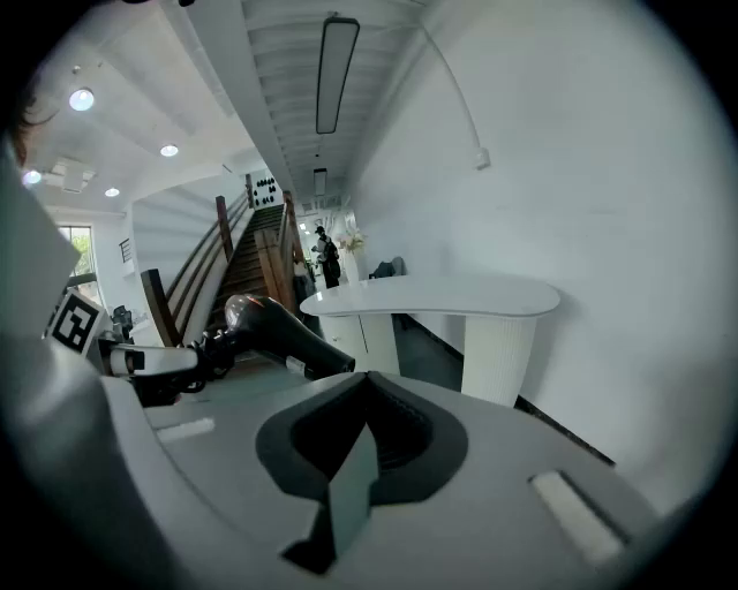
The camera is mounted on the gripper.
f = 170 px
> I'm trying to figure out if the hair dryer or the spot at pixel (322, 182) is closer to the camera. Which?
the hair dryer
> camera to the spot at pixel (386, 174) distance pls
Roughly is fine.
5 feet
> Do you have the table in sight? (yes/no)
yes
